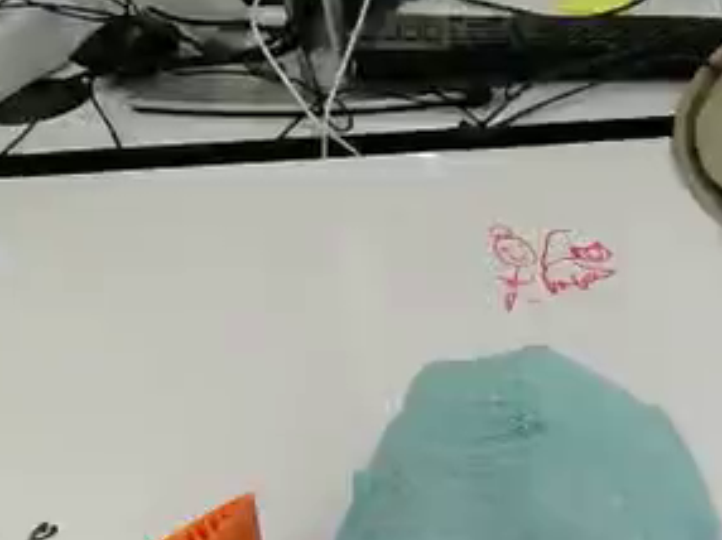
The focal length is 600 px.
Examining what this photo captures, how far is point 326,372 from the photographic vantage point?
0.322m

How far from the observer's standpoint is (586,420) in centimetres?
20.7

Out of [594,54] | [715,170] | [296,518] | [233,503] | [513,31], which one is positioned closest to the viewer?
[233,503]

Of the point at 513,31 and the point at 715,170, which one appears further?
the point at 513,31

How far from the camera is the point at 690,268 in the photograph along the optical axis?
0.349 metres

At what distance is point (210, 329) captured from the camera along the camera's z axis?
0.359m

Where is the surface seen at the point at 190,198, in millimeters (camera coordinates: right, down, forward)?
(-116, -47, 476)

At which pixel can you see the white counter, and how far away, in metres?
(137, 379), 0.336 metres

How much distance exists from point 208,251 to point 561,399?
273mm

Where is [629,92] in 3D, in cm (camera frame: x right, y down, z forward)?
(24.0, -16.0, 53.5)

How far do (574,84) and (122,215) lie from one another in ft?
1.262

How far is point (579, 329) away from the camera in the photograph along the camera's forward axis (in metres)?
0.321

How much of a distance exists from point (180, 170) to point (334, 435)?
29.4cm

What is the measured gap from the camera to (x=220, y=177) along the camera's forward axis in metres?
0.495

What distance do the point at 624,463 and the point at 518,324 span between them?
0.464ft

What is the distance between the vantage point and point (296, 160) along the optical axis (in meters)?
0.505

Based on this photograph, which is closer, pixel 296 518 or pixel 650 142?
pixel 296 518

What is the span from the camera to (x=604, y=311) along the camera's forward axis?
0.329 meters
